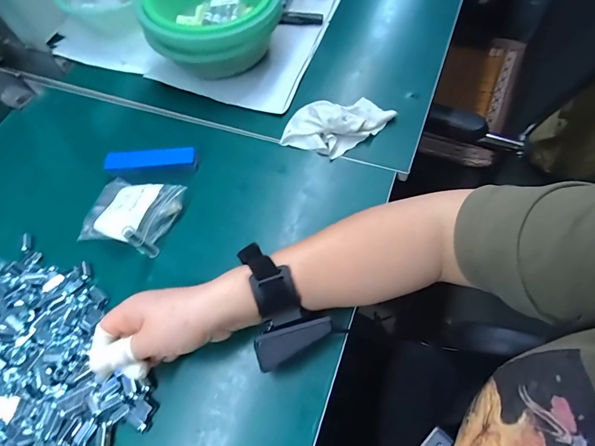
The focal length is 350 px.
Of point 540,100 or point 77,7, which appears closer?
point 77,7

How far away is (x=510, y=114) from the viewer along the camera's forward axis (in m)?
0.803

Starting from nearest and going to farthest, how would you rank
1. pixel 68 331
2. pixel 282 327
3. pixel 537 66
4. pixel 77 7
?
pixel 282 327, pixel 68 331, pixel 77 7, pixel 537 66

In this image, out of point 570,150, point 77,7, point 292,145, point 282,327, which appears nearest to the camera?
point 282,327

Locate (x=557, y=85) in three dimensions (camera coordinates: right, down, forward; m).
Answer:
(0.609, -0.322, 0.822)

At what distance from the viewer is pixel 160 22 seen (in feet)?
1.428

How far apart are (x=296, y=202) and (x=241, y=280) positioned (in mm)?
139

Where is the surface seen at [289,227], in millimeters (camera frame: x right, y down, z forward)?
(-9, 5, 397)

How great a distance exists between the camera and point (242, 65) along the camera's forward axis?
0.465 meters

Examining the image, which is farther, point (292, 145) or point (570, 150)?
point (570, 150)

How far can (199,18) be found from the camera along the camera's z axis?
0.493 metres

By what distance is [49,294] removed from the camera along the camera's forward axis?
362 millimetres

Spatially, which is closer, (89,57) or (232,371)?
(232,371)

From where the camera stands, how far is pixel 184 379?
0.330 m

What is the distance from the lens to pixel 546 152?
1091mm

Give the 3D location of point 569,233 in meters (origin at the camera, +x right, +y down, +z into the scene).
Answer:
(0.176, 0.007, 0.227)

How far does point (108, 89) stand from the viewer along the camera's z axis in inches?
20.32

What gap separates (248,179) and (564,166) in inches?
46.14

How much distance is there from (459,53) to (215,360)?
879 mm

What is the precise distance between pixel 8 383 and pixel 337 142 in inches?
16.38

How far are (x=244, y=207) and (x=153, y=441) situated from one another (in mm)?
243

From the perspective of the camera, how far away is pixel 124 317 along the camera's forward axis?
291 millimetres

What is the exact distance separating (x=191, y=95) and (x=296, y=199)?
221 mm
